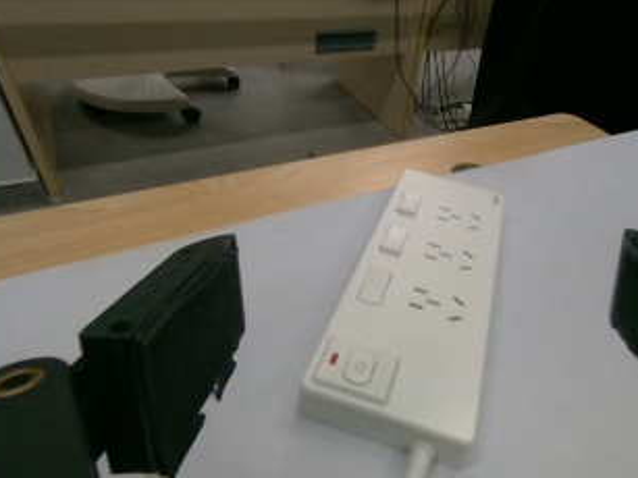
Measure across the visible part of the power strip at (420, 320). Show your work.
True size ≈ 8.5 cm
Edges: (349, 285), (485, 352)
Size in the image = √((485 - 349)² + (352 - 285)²) = 152 px
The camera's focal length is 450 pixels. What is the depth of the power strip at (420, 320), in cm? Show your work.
Distance = focal length × true size / size in the image = 450 × 8.5 / 152 = 25.2 cm
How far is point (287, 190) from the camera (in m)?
0.410
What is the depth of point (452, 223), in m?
0.325
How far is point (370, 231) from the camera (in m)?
0.345
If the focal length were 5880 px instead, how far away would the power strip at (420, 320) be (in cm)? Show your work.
Distance = focal length × true size / size in the image = 5880 × 8.5 / 152 = 328.8 cm
